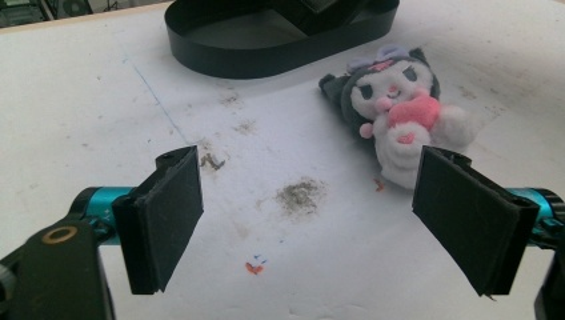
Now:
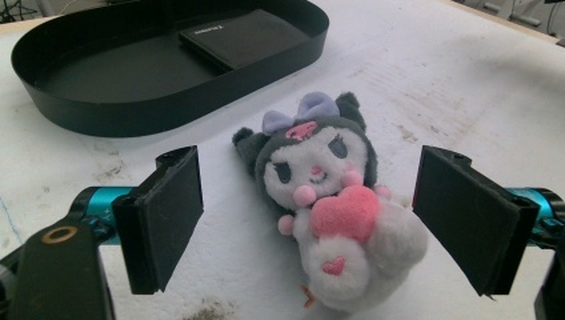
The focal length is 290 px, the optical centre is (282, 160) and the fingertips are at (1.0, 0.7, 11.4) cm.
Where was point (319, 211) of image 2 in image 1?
[395, 109]
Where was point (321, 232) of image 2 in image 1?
[396, 121]
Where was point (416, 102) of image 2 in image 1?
[478, 70]
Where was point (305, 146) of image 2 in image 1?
[384, 72]
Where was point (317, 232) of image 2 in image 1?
[393, 122]
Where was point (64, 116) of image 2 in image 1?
[195, 60]
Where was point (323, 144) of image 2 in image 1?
[398, 71]
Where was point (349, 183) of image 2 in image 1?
[418, 95]
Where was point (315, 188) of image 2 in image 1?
[391, 100]
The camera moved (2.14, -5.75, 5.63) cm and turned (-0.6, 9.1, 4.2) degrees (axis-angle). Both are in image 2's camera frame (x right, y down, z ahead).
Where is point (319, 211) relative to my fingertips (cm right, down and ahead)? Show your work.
In image 1: (395, 109)
Lens distortion: small
With the camera's turn undone = (395, 109) rotated by (0.6, -9.1, -4.2) degrees = (341, 102)
Shift in y = 102 - 211 = -109 px
Pixels from centre = 102 - 160 = -58 px
Depth = (focal length · move down - pixels from centre · move ahead) / shift = (290 · (-5.75) - (-58) · 5.63) / (-109) = (-1667.5 - (-326.54)) / (-109) = -1340.96 / (-109) = 12.3 cm
Right of the camera = (x - centre x) · depth / focal length = (319 - 282) · 12.3 / 290 = 1.6 cm
Down from the camera = (y - centre y) · depth / focal length = (211 - 160) · 12.3 / 290 = 2.2 cm
From the fingertips = (right, down, depth) - fingertips = (1.6, 2.2, 12.3) - (1.0, 0.7, 11.4) = (0.6, 1.5, 0.9) cm
Between the fingers? maybe
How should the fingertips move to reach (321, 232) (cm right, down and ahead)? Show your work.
In image 1: (396, 121)
Lens distortion: small
With the camera's turn undone = (396, 121) rotated by (0.6, -9.1, -4.2) degrees = (343, 114)
Shift in y = 114 - 232 = -118 px
Pixels from centre = 114 - 160 = -46 px
Depth = (focal length · move down - pixels from centre · move ahead) / shift = (290 · (-5.75) - (-46) · 5.63) / (-118) = (-1667.5 - (-258.98)) / (-118) = -1408.52 / (-118) = 11.9 cm
Right of the camera = (x - centre x) · depth / focal length = (321 - 282) · 11.9 / 290 = 1.6 cm
Down from the camera = (y - centre y) · depth / focal length = (232 - 160) · 11.9 / 290 = 3.0 cm
From the fingertips = (right, down, depth) - fingertips = (1.6, 3.0, 11.9) - (1.0, 0.7, 11.4) = (0.6, 2.3, 0.5) cm
Between the fingers? no
